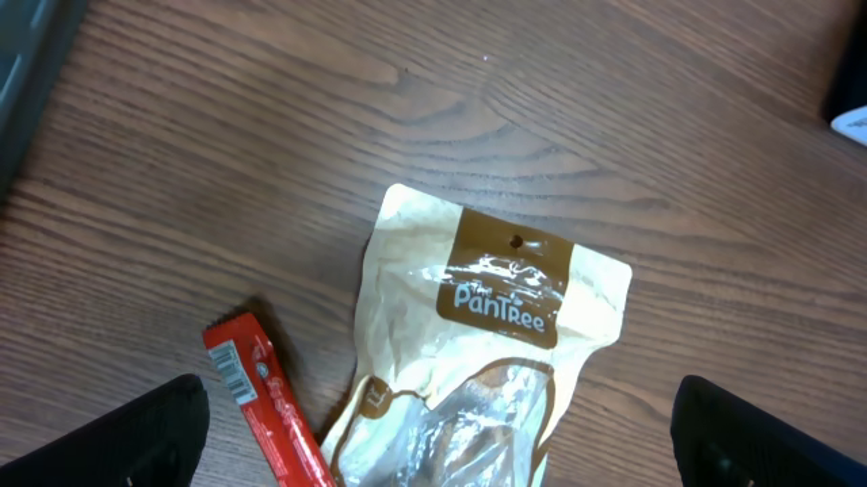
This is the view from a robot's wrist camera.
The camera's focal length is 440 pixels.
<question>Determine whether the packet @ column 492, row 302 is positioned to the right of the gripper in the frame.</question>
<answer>Yes</answer>
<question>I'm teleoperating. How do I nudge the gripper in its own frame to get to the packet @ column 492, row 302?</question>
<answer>Right 3.1 cm, down 5.8 cm, forward 12.6 cm</answer>
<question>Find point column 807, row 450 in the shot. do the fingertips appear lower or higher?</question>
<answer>Higher</answer>
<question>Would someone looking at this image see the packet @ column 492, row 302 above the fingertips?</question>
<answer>Yes</answer>
